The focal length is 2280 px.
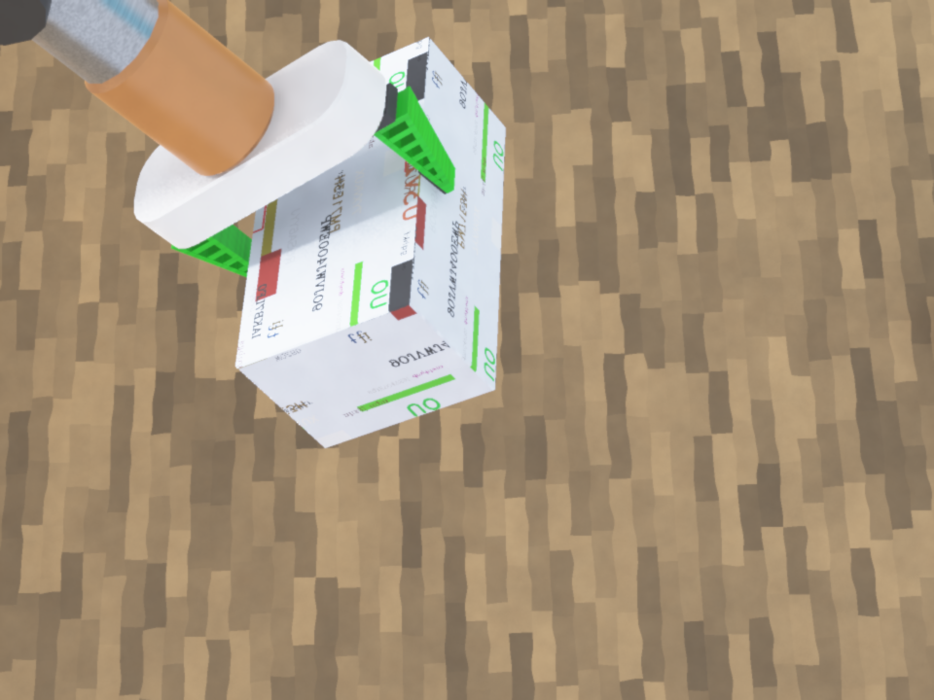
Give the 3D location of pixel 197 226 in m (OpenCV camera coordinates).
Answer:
(-0.117, -0.054, 0.992)

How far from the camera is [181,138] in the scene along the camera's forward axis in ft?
3.113

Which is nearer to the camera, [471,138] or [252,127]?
[252,127]

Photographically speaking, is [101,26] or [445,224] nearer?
[101,26]

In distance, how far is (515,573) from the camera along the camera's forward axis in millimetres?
2188

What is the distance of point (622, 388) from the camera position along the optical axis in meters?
2.270

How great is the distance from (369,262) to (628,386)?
1318 mm

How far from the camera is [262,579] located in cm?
219.4

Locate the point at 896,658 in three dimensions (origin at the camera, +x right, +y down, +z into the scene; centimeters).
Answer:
(40.2, 28.9, 213.6)

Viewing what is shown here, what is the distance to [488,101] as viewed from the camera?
2.425 meters

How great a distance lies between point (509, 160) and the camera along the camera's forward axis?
2.392m

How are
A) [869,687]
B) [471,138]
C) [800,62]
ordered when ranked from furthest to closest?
[800,62] > [869,687] > [471,138]

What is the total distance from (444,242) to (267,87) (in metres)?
0.101

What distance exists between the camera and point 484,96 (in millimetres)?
2428

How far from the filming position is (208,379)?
2.291 metres

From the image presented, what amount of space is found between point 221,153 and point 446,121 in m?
0.120

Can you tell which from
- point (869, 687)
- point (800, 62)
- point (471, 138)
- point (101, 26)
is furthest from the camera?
point (800, 62)

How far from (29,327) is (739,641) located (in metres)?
0.782

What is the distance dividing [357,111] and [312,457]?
132.5 cm

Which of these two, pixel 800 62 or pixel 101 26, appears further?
pixel 800 62

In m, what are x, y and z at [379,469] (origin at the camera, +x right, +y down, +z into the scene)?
(-0.085, 0.117, 2.241)

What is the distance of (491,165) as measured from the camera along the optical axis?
1.056 meters

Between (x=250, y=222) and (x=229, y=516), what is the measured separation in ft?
1.081
